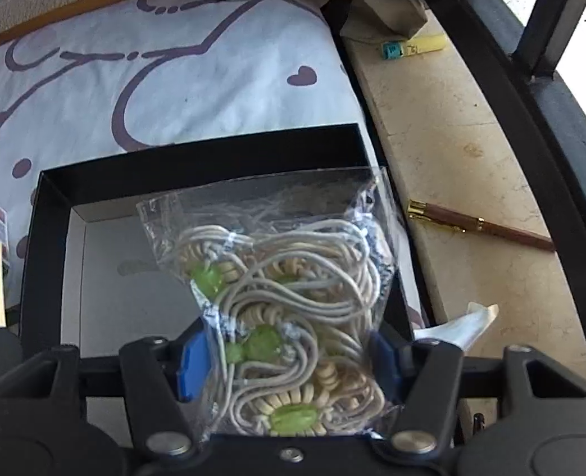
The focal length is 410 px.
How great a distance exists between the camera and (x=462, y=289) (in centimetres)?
30.8

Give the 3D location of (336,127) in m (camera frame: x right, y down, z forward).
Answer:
(0.025, -0.063, 0.234)

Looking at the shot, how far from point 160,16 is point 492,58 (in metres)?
0.33

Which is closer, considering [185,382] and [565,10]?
[185,382]

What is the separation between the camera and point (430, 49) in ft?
1.34

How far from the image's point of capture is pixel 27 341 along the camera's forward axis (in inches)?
7.18

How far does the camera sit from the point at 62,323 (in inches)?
8.89

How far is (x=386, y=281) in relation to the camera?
0.13 metres

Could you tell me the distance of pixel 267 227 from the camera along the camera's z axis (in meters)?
0.13

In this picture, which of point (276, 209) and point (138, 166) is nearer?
point (276, 209)

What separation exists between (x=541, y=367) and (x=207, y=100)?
0.31 m

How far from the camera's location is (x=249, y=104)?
0.32 m

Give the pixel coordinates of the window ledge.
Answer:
[449,145]

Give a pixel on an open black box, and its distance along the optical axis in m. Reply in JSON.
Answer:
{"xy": [196, 162], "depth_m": 0.245}

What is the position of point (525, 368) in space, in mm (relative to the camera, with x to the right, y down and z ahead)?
(48, 28, 75)

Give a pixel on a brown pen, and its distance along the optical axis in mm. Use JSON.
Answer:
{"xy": [477, 226], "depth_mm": 321}

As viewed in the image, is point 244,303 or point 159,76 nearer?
point 244,303

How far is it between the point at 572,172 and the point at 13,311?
0.39 metres

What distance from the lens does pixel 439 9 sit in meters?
0.34

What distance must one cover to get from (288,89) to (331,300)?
249 mm
